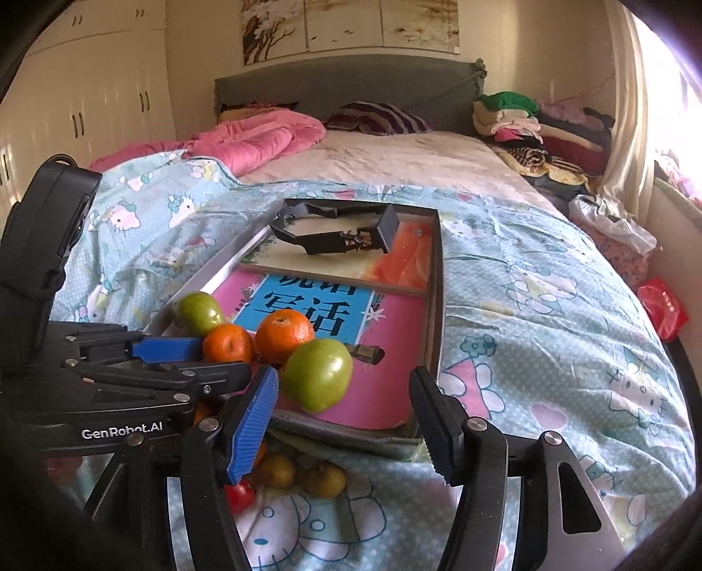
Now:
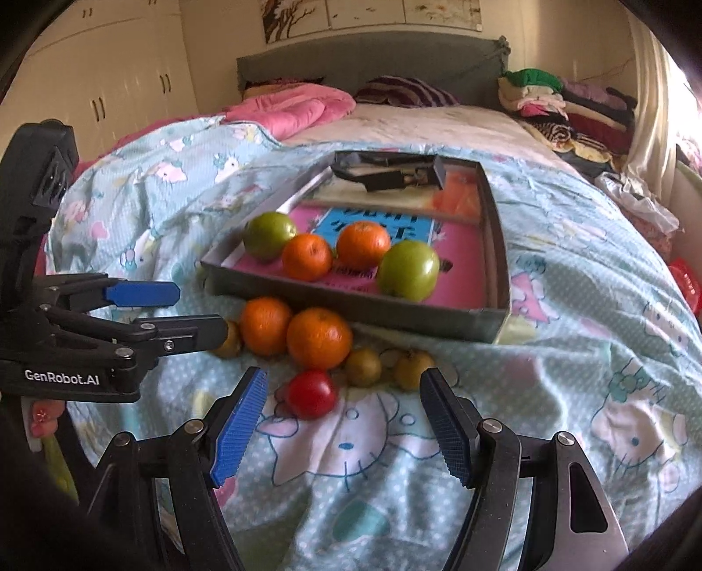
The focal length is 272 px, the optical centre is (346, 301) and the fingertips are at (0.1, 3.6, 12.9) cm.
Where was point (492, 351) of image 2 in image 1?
[404, 474]
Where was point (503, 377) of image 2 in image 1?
[416, 497]
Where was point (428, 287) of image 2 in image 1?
[334, 400]
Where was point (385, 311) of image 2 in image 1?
[289, 429]
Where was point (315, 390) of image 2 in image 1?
[232, 489]
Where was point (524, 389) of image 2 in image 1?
[438, 509]
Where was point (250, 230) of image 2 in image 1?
[178, 312]
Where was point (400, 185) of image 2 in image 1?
[341, 249]
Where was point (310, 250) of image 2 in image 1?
[227, 347]
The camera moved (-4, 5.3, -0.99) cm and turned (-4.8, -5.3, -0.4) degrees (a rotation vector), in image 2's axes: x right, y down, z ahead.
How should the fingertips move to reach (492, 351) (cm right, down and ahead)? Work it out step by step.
Same point in image 1: (404, 474)
Lens distortion: too large to triangulate
Depth by eye ≈ 13.5 cm
Right of the camera ≈ 8.2 cm
Down from the camera ≈ 2.8 cm
Offset = (right, down, depth) - fingertips = (8.2, 2.8, 13.5) - (0.1, 3.6, 12.9) = (8.1, -0.8, 0.6) cm
Between the fingers? no
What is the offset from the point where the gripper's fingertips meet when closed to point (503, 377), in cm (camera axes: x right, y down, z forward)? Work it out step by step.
Same point in image 1: (416, 497)
Lens distortion: too large to triangulate
Depth by eye ≈ 13.1 cm
Right of the camera ≈ 8.9 cm
Down from the camera ≈ 4.4 cm
Offset = (right, down, depth) - fingertips = (8.9, 4.4, 13.1) - (0.1, 3.6, 12.9) = (8.8, 0.8, 0.2) cm
Between the fingers? no
